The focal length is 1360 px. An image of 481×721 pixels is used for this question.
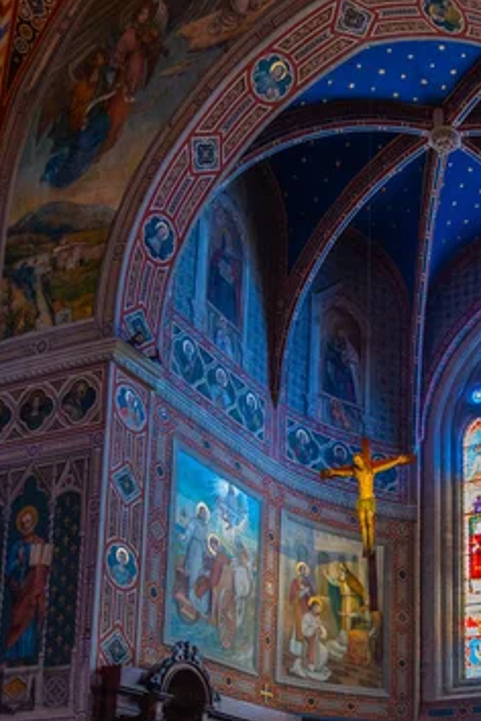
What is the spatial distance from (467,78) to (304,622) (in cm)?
881

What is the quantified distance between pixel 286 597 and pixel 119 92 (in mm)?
8186

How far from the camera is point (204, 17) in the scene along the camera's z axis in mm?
18721

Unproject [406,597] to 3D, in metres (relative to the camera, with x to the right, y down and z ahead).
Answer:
(2.84, 4.06, 23.11)

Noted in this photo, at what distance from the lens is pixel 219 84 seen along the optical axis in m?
18.6

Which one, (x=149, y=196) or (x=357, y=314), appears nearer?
(x=149, y=196)

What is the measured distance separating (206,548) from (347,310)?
6.70m

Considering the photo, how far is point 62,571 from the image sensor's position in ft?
56.2

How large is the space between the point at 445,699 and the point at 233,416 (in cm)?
605

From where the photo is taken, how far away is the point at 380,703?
2223 centimetres

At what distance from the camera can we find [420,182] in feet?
77.0

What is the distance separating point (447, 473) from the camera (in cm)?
2393

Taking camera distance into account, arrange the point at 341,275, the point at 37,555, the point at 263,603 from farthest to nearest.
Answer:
the point at 341,275
the point at 263,603
the point at 37,555

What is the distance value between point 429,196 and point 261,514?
20.1 ft

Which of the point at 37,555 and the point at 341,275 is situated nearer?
the point at 37,555

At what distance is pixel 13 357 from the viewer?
18695 millimetres

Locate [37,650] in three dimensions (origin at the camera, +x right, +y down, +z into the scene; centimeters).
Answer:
(-253, 361, 1688)

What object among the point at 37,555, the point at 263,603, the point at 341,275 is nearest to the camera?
the point at 37,555

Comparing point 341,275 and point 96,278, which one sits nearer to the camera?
point 96,278

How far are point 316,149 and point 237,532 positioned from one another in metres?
6.55

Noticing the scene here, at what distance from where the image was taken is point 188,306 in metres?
20.3

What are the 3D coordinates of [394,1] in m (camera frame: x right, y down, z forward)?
(1.99, -4.65, 17.88)

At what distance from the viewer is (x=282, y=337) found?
22.8 m
